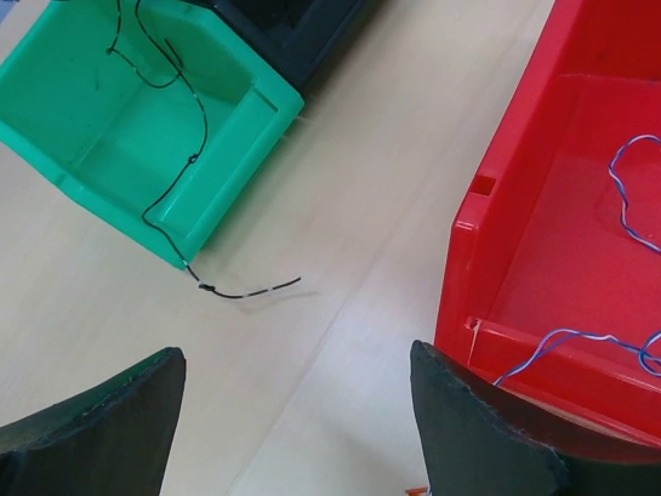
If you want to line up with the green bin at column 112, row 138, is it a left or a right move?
Left, that's it.

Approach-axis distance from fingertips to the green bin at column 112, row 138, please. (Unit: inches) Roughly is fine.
I'd say 10 inches.

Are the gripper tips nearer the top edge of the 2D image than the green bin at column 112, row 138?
No.

